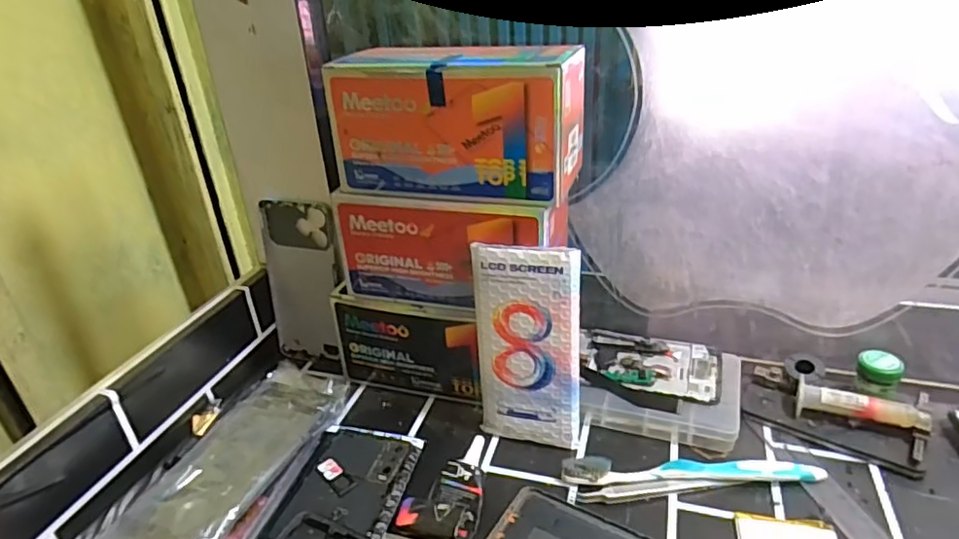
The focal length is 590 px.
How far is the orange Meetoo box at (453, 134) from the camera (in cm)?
44.7
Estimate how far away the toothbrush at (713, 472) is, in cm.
43.7
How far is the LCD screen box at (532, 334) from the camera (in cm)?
45.3
